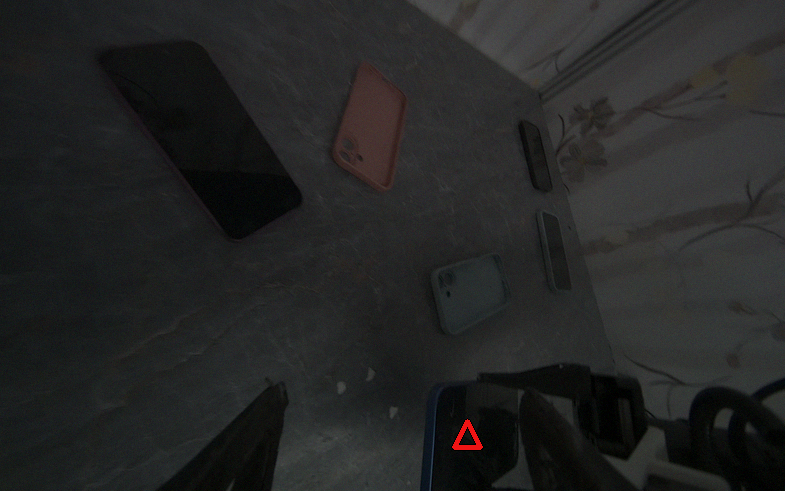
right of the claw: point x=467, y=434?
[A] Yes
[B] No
[A]
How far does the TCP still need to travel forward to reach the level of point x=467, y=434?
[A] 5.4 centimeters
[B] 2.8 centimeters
[A]
